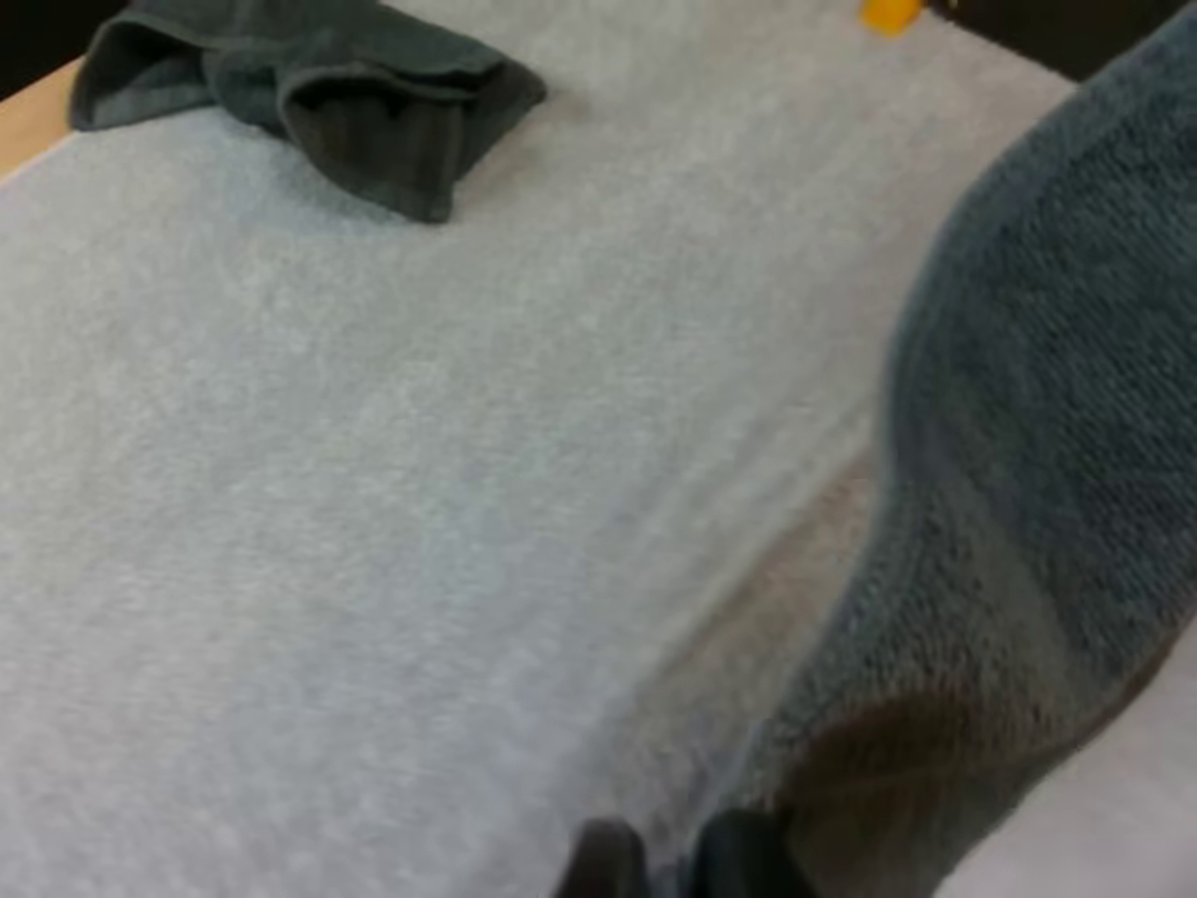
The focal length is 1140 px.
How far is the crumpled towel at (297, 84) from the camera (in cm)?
52.1
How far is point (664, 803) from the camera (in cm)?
39.5
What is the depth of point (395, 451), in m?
0.454
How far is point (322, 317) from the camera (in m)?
0.483
